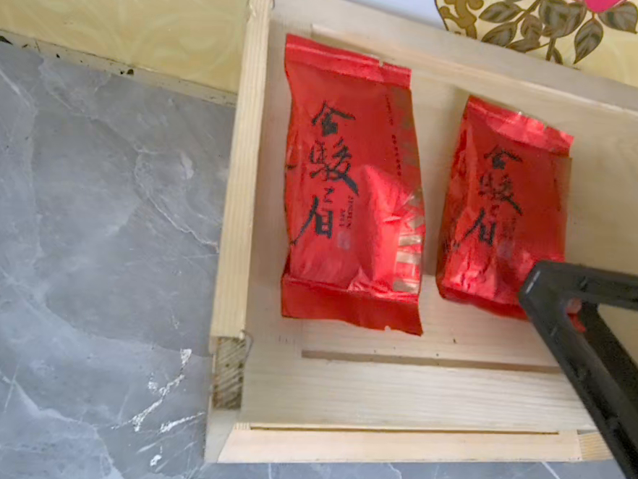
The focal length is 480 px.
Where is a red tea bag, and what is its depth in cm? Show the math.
Pixel: (509, 172)
Opposite edges: (490, 310), (524, 116)
Size in pixels = √((524 - 490)² + (310 - 116)²) = 197 px
Physical size ≈ 8.6 cm
Distance = focal length × physical size / size in pixels = 480 × 8.6 / 197 = 21.0 cm
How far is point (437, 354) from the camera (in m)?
0.181
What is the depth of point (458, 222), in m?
0.184
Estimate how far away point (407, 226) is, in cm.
17.7
